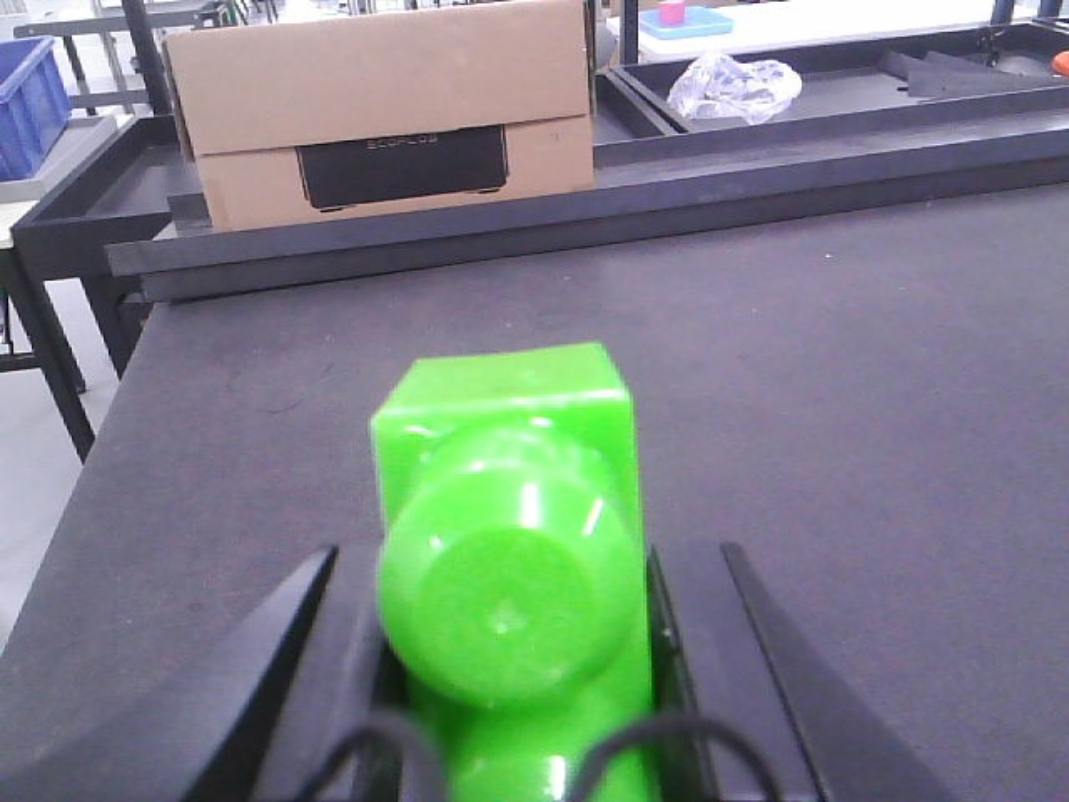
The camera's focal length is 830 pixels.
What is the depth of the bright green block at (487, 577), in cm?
8.7
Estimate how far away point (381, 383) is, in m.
0.836
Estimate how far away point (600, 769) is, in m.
0.087
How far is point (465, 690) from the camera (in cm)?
8.6
